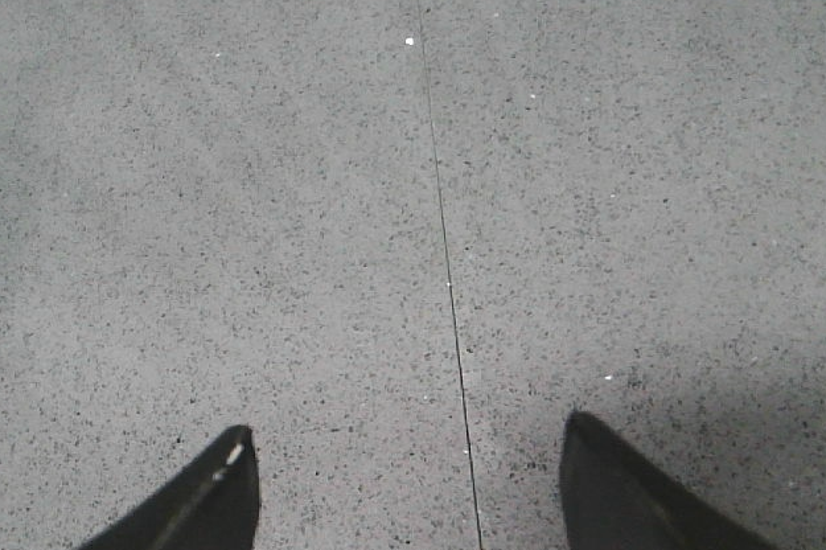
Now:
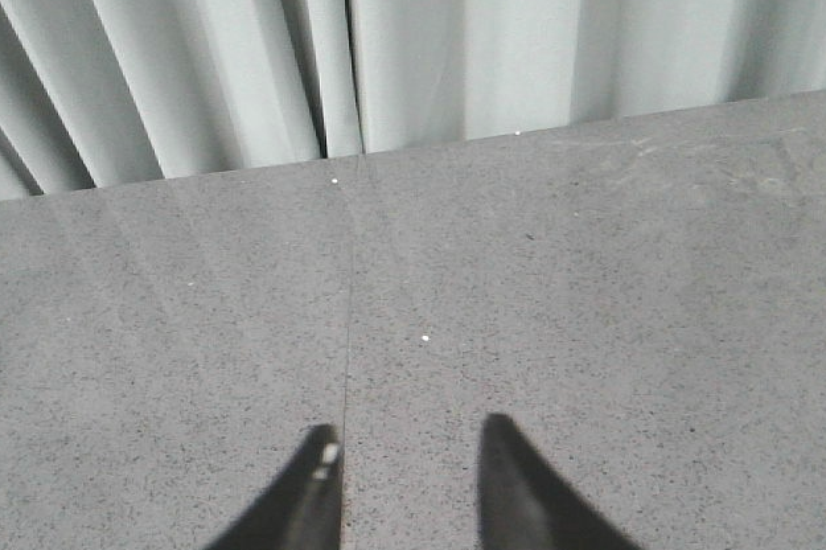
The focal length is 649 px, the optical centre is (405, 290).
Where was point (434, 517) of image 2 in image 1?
[573, 334]
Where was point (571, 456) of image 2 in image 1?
[751, 241]
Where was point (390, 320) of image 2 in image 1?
[482, 77]
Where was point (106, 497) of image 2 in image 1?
[186, 334]
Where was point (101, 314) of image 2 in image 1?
[123, 109]
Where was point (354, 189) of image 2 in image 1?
out of view
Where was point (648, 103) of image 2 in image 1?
out of view
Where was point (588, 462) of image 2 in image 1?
[776, 247]
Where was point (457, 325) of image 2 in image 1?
[575, 73]
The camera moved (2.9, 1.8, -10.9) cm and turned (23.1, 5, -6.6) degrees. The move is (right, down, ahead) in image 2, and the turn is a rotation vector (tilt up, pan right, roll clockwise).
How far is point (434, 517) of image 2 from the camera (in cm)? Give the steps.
In image 1: (573, 334)
Lens distortion: small
With the camera's turn undone = (573, 334) rotated by (-23.1, -5, 6.6) degrees = (507, 635)
Parallax in y = 635 - 517 = 118 px
Pixels from centre = 635 - 290 = 345 px
Depth = (focal length * move down - pixels from centre * move ahead) / parallax = (649 * 1.8 - 345 * (-10.9)) / 118 = (1168.2 - (-3760.5)) / 118 = 4928.7 / 118 = 41.8 cm
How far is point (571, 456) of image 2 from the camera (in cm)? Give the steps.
In image 1: (751, 241)
Lens distortion: small
With the camera's turn undone = (751, 241) rotated by (-23.1, -5, 6.6) degrees = (688, 546)
Parallax in x = 688 - 571 = 117 px
Pixels from centre = 688 - 405 = 283 px
Depth = (focal length * move right - pixels from centre * move ahead) / parallax = (649 * 2.9 - 283 * (-10.9)) / 117 = (1882.1 - (-3084.7)) / 117 = 4966.8 / 117 = 42.5 cm
